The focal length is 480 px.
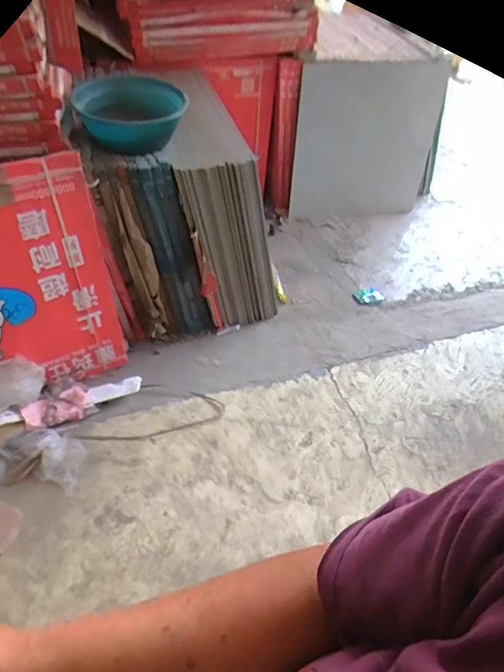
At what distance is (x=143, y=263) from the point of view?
1.724m

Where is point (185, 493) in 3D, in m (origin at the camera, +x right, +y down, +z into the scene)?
(-0.194, 0.462, 1.397)

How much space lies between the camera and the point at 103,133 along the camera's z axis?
63.19 inches

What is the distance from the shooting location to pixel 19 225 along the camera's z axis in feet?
4.549

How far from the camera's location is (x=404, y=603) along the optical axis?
0.770 ft

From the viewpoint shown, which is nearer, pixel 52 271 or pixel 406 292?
pixel 52 271

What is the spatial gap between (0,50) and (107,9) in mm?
1251

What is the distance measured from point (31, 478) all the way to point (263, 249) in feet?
4.007

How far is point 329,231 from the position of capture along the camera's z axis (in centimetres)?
267.3

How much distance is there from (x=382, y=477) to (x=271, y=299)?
3.213 feet

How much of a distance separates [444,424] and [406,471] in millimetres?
233

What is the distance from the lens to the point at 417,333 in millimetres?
1916

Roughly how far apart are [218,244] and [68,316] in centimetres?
58.9

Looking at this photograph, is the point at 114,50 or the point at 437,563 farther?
the point at 114,50

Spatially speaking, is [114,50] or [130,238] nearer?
[130,238]

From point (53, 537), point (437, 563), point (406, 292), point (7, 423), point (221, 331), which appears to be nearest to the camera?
point (437, 563)

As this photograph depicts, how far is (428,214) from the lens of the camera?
2.667 meters

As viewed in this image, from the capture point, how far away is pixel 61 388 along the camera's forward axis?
62.05 inches

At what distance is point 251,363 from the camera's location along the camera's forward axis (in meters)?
1.743

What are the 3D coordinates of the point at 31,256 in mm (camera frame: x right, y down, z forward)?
(-670, -243, 1453)

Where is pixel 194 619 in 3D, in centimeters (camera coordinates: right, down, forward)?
(-3.6, 17.8, 30.0)

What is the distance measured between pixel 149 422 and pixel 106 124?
0.990m

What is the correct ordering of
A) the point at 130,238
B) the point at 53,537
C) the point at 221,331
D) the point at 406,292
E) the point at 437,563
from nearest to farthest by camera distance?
the point at 437,563, the point at 53,537, the point at 130,238, the point at 221,331, the point at 406,292
